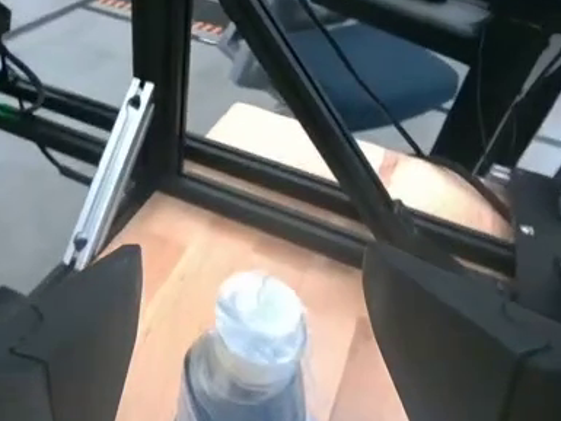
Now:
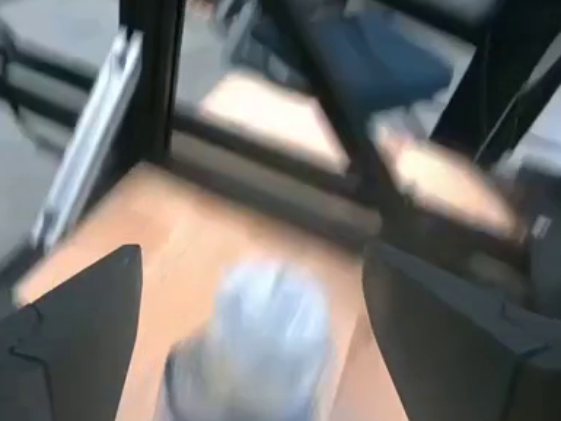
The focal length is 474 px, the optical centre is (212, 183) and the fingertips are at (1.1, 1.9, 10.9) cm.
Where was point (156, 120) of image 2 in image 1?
[169, 151]
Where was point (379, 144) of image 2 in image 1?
[370, 161]
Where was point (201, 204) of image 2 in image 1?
[213, 227]
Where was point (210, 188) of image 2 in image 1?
[220, 213]
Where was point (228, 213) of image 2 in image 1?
[237, 234]
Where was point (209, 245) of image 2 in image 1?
[220, 264]
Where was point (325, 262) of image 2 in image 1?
[327, 277]
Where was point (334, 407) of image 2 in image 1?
[335, 403]
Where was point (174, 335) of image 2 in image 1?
[188, 345]
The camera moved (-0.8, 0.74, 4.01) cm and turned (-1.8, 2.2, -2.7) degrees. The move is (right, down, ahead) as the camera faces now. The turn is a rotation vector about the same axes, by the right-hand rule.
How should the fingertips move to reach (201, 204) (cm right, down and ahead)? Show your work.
Match in image 1: (213, 227)
Lens distortion: small
Without the rotation = (213, 227) rotated by (1.8, -2.2, 2.7) degrees = (193, 212)
Shift in x = 193 - 201 = -8 px, too small to triangulate
Depth ~ 36.1 cm
Right of the camera = (x - centre x) * depth / focal length = (201 - 212) * 36.1 / 474 = -0.8 cm
Down from the camera = (y - centre y) * depth / focal length = (204 - 183) * 36.1 / 474 = 1.6 cm
Offset = (right, down, depth) - fingertips = (-0.8, 1.6, 36.1) - (1.1, 1.9, 10.9) = (-1.9, -0.3, 25.2) cm
Would the fingertips close on that exact spot? no
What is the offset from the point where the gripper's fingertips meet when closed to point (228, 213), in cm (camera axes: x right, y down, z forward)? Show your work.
Match in image 1: (237, 234)
Lens distortion: small, but the parallax is too slight for a reliable depth
Depth ~ 35.8 cm
Right of the camera = (x - centre x) * depth / focal length = (228 - 212) * 35.8 / 474 = 1.2 cm
Down from the camera = (y - centre y) * depth / focal length = (213 - 183) * 35.8 / 474 = 2.3 cm
Offset = (right, down, depth) - fingertips = (1.2, 2.3, 35.8) - (1.1, 1.9, 10.9) = (0.1, 0.4, 24.9) cm
Would the fingertips close on that exact spot? no
